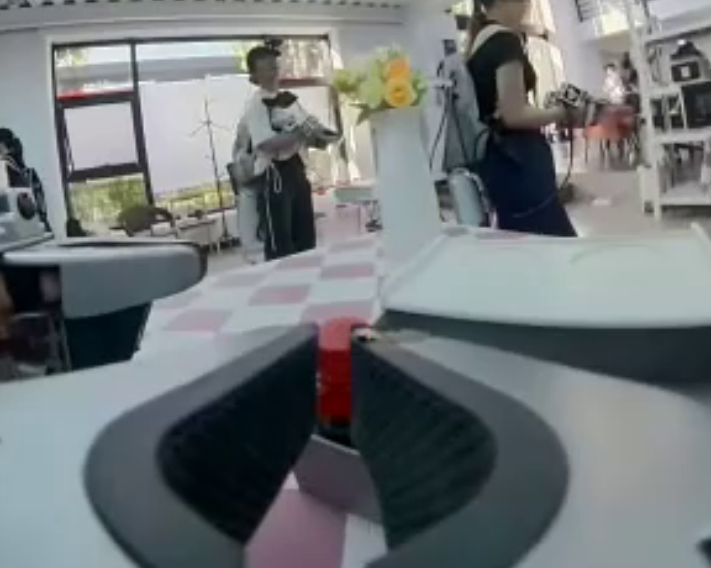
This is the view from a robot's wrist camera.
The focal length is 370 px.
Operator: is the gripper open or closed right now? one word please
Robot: closed
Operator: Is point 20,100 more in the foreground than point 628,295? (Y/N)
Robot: N
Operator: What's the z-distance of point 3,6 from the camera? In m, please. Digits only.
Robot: 2.10
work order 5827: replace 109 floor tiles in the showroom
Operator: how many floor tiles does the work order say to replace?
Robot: 109 floor tiles
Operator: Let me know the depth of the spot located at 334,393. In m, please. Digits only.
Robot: 0.19
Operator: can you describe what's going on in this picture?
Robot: a gripper with dark ridged fingers is holding a small red object over a table with a pink and white checkered pattern. there's a white vase of yellow and orange flowers and a white tray on the table. behind it, two people are standing in a bright room with big windows, both holding some kind of equipment.
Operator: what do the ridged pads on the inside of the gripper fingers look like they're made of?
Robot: they look like black rubber or a soft plastic.
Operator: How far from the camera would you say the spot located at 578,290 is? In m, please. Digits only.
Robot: 0.25
